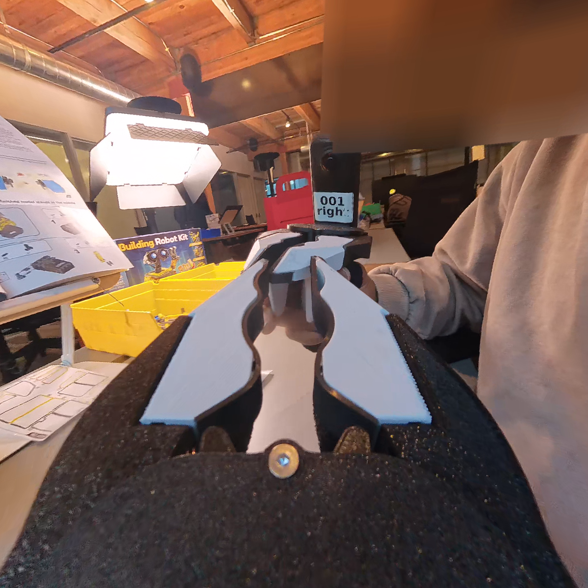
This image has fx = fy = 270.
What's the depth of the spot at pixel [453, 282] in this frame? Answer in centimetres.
37.8cm
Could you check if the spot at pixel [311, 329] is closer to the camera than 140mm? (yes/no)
No
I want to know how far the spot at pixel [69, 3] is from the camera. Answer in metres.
2.468m
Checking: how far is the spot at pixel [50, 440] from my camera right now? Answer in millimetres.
328mm
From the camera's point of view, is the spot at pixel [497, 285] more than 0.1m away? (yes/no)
Yes
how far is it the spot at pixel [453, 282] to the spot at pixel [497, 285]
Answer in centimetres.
11.4cm
